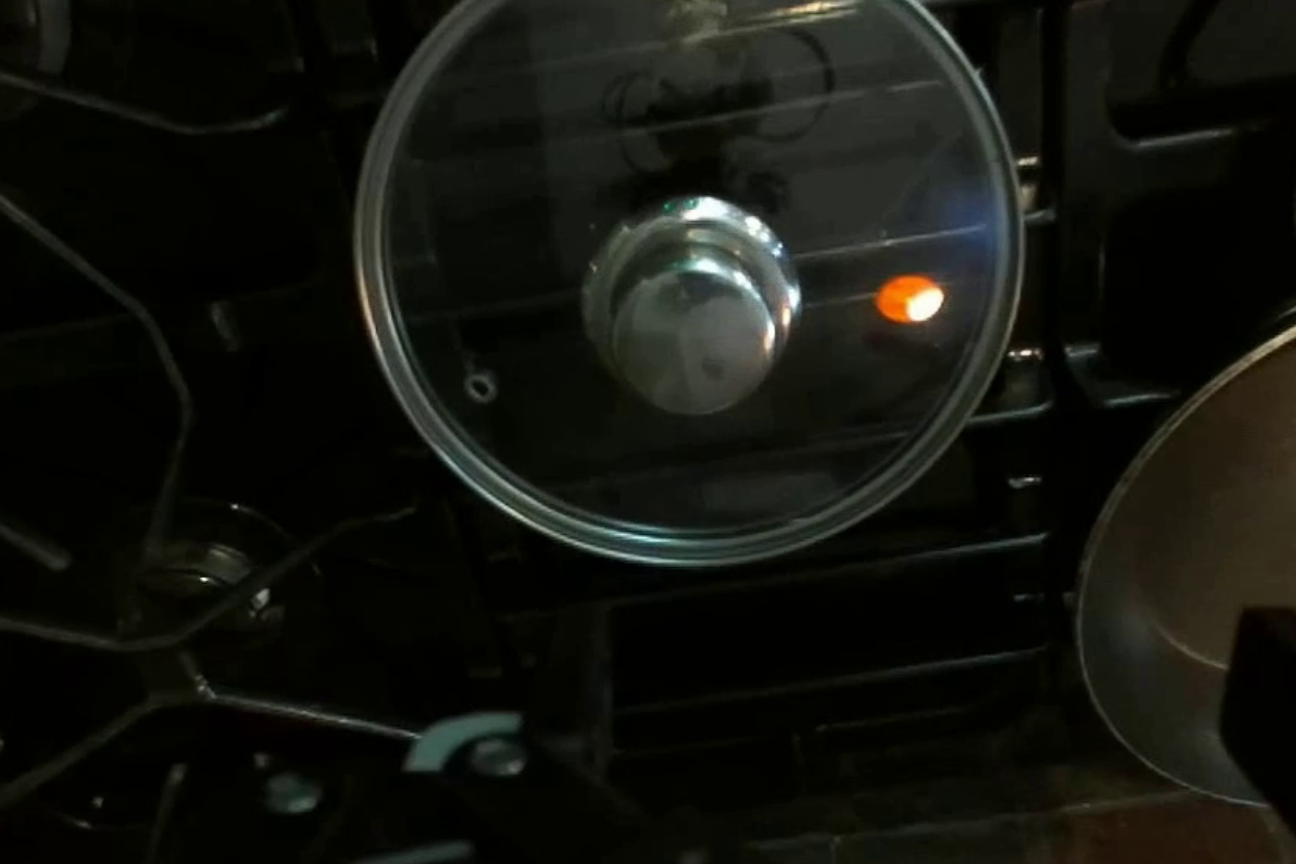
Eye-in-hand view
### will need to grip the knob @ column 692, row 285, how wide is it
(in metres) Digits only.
0.061

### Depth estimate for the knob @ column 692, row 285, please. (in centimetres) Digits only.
30.8

